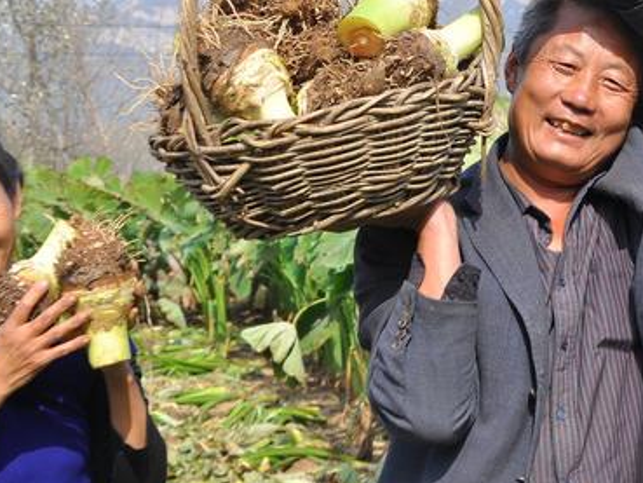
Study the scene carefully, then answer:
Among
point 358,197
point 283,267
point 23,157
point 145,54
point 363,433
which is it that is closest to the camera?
point 358,197

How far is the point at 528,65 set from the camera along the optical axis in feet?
4.84

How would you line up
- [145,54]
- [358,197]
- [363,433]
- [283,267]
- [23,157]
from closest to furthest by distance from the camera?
[358,197] → [145,54] → [363,433] → [283,267] → [23,157]

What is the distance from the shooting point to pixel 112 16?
43.9 ft

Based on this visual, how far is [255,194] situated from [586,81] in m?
0.51

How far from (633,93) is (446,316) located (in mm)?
434

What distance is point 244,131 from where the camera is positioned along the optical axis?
47.2 inches

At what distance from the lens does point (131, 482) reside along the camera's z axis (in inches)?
64.7

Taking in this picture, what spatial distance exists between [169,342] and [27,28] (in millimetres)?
7420

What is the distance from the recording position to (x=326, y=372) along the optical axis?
5.27 m

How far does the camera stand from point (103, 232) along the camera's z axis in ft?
4.99

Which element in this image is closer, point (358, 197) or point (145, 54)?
point (358, 197)

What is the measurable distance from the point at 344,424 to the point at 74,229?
326cm

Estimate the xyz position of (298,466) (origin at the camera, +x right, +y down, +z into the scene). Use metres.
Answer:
(-0.09, 0.91, 4.25)

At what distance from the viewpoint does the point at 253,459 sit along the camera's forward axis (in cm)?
418

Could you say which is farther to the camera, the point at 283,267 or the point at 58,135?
the point at 58,135

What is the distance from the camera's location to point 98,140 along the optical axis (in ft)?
43.9

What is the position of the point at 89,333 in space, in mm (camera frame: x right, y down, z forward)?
(-320, 127, 1445)

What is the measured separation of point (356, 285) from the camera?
152cm

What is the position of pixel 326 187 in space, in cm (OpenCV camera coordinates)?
(1, -6, 119)

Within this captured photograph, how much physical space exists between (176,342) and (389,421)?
4.85 metres

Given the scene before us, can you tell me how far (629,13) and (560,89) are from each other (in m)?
0.14

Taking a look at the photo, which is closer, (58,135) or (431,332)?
(431,332)
